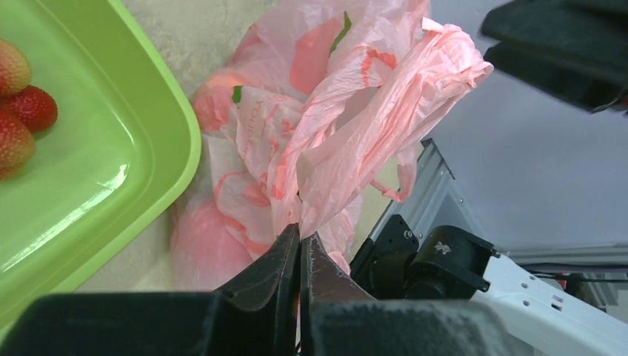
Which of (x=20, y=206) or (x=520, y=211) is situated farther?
(x=520, y=211)

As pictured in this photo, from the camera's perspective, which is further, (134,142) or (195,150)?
(134,142)

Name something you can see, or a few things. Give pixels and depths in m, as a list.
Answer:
- berries (29,107): 0.222 m
- bag (348,126): 0.121 m

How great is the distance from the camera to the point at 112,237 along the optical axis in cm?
20.9

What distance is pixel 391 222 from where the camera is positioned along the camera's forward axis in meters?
0.48

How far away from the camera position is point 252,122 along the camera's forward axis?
0.24 m

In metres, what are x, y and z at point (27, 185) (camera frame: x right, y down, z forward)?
(-0.221, 0.004, 0.238)

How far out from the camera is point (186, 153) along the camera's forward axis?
0.25 meters

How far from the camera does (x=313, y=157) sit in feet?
0.42

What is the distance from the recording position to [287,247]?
0.11 m

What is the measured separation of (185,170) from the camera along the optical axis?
0.781 ft

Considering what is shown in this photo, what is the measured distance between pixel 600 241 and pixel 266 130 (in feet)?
2.10

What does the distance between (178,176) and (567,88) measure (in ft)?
0.92

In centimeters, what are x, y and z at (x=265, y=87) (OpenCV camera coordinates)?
(-4.6, -8.0, 27.3)

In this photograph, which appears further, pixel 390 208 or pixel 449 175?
pixel 449 175

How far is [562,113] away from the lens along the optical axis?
18.62 inches

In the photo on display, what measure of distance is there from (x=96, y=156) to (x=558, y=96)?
361 mm

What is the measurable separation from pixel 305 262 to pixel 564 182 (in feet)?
1.97
